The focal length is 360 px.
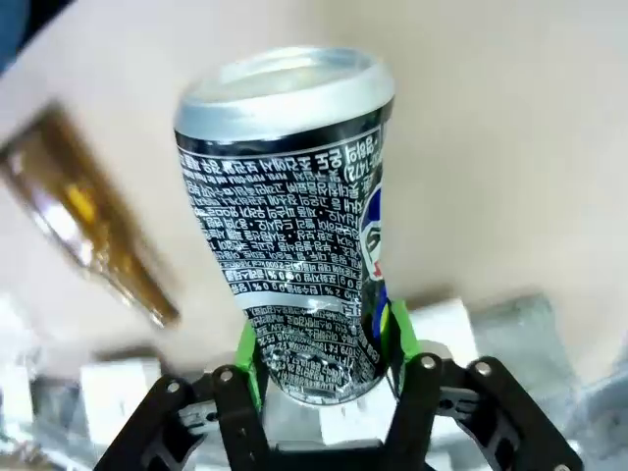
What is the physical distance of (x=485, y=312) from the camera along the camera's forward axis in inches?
10.91

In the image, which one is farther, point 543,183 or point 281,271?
point 543,183

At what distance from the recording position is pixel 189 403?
0.096 metres

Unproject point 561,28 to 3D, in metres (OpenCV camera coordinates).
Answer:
(0.141, -0.122, 0.142)

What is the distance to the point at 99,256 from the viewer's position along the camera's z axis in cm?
20.9

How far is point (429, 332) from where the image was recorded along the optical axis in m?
0.243

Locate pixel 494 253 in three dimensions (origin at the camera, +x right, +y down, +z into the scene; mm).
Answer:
(136, 8, 248)

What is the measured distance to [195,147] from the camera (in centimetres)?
7.8

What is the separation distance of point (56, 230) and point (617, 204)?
0.412 metres

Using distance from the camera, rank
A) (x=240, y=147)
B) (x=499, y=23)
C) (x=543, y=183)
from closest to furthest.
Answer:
(x=240, y=147), (x=499, y=23), (x=543, y=183)

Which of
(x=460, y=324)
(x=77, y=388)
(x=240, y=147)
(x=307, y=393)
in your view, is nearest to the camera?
(x=240, y=147)

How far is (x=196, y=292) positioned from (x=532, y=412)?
26.4 centimetres

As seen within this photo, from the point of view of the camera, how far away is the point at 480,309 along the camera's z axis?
283 mm

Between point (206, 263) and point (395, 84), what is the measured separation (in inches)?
7.29

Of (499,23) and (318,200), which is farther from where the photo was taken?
(499,23)

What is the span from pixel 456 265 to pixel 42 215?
0.294m

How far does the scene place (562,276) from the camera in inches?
10.25

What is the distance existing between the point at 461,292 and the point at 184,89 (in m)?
0.251

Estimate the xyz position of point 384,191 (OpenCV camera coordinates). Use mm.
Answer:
(44, -32, 221)

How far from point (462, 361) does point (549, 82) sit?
0.192 meters

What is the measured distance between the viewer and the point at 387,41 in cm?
16.1

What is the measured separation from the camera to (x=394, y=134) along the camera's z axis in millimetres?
196
